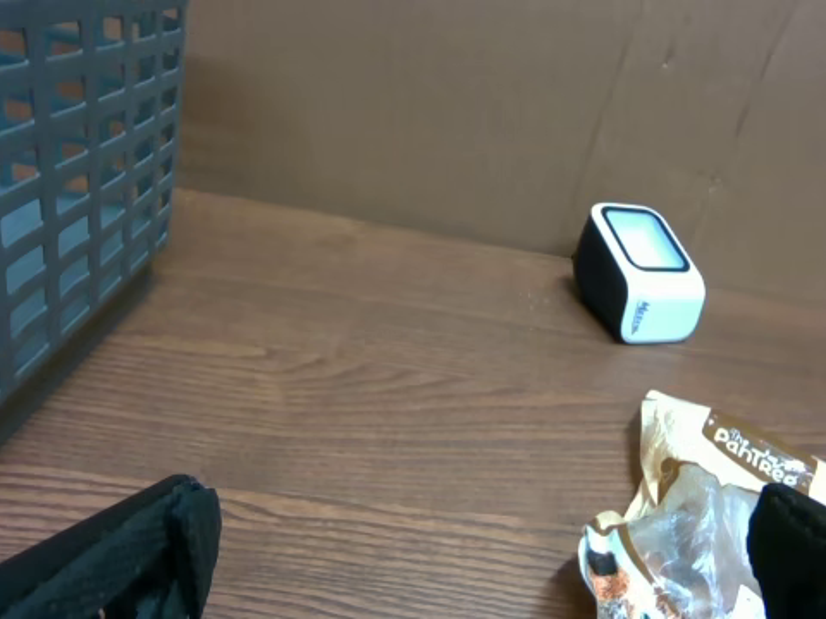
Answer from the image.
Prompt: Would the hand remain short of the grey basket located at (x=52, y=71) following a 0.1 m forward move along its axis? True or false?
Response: True.

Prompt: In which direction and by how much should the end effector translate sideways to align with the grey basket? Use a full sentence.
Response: With respect to the gripper tips, the lateral displacement of the grey basket is 0.171 m to the left.

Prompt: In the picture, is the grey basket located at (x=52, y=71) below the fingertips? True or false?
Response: False.

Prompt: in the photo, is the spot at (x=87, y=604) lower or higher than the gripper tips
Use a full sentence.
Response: In the photo, the spot at (x=87, y=604) appears lower than the gripper tips.

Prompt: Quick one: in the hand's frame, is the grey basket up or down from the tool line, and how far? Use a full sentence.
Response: The up/down move of the end effector in its own frame that lines it up with the grey basket is 0.061 m up.

